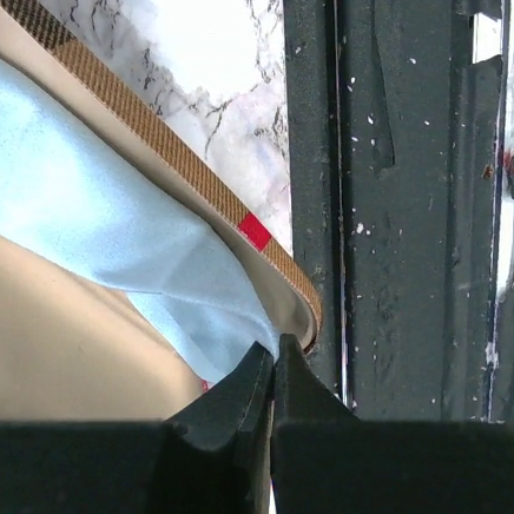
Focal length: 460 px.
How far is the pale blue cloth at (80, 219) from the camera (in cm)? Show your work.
Real size ≈ 3.6 cm
Endpoints: (52, 261), (123, 160)
Apparent size = sqrt((123 - 52)^2 + (261 - 160)^2) = 123 px
Distance from the camera = focal length * real size / apparent size = 460 * 3.6 / 123 = 13.5 cm
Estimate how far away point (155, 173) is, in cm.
13.0
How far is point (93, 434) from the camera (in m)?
0.033
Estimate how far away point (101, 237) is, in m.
0.130
